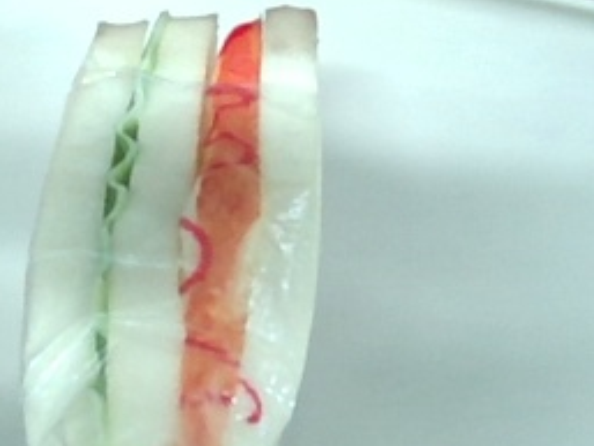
* **farther target (pixel (507, 38), the sandwich at (167, 352)):** pixel (507, 38)
* **pixel (232, 410) distance from viewpoint (millimetres):** 124
* **depth reading for pixel (128, 109) (millimetres):** 140
* **depth of pixel (407, 132) (millimetres):** 267
* **real distance the sandwich at (167, 352) to pixel (454, 292) (millimetres):** 169
* **less depth (pixel (454, 292) vs pixel (232, 65)):** pixel (232, 65)
